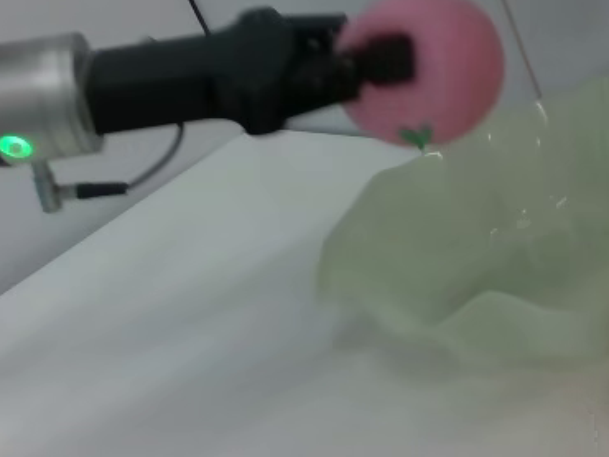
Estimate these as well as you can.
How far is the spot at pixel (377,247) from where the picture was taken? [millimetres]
Somewhere near 546 mm.
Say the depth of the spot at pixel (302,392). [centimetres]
It's 53.0 cm away.
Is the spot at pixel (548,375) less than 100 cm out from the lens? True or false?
True.
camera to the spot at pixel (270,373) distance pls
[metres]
Its depth is about 0.561 m.
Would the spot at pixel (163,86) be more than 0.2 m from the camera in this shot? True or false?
True.
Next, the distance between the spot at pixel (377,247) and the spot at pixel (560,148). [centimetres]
That's roughly 11.5 cm.
